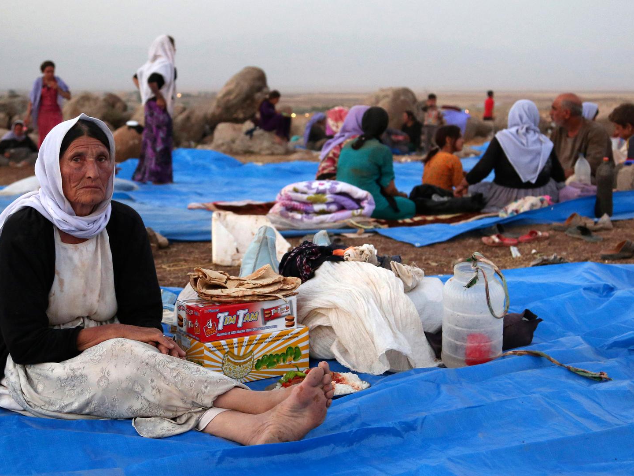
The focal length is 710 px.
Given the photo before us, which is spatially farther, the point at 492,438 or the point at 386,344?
the point at 386,344

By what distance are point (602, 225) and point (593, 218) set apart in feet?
1.29

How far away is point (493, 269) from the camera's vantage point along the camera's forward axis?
309cm

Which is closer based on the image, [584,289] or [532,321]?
[532,321]

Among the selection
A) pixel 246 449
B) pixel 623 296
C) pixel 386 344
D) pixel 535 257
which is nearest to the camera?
pixel 246 449

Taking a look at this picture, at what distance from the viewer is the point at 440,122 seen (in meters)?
16.2

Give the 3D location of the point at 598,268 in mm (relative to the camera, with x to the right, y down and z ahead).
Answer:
(1686, 181, 4317)

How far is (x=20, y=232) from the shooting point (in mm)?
2368

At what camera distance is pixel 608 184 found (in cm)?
624

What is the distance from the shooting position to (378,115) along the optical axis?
6.48 metres

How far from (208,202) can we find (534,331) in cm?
524

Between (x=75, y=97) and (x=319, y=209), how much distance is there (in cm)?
1356

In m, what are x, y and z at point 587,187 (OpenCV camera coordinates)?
(2.51, -0.46, 6.69)

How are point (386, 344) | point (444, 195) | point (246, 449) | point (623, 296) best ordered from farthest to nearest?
1. point (444, 195)
2. point (623, 296)
3. point (386, 344)
4. point (246, 449)

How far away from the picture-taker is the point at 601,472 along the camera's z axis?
2099 millimetres

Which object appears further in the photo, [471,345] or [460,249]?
[460,249]

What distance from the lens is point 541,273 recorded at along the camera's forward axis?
4475 mm

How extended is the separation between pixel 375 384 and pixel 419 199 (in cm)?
420

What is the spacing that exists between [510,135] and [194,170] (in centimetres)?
606

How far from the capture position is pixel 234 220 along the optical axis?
5.33 meters

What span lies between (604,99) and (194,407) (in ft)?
146

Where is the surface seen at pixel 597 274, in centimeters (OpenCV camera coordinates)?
(164, 22, 422)

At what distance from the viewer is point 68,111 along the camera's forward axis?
17273 mm
